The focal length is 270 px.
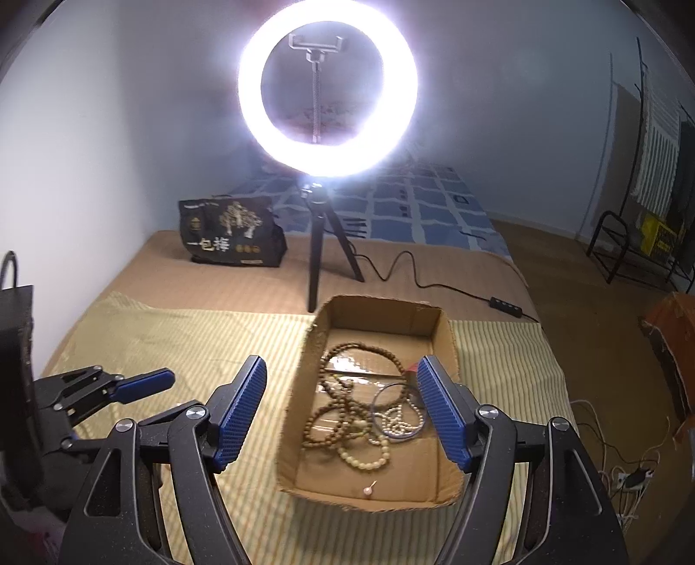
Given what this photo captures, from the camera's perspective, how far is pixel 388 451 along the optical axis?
245 millimetres

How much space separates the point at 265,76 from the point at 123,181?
505 mm

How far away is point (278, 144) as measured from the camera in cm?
34.2

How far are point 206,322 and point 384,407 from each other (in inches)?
12.30

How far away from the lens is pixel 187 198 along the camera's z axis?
0.765m

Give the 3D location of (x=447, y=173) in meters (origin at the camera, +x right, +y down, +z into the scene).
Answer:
(0.538, -0.586, 1.200)

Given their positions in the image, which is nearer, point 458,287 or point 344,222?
point 458,287

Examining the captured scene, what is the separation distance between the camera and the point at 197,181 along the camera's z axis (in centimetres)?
79.1

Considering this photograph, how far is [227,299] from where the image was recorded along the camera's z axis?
45.9 centimetres

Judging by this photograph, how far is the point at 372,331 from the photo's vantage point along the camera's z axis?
39.0cm

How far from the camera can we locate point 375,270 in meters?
0.523

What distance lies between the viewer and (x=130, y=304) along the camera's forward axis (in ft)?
1.410

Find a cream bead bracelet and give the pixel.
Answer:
[369, 460]

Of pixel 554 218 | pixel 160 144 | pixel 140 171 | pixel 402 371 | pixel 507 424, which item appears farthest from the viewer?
pixel 554 218

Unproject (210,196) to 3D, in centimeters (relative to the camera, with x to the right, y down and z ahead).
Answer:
(-49.9, -35.1, 88.8)

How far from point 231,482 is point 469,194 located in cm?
116.4

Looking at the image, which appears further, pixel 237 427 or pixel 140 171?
pixel 140 171

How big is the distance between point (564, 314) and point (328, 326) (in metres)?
1.097
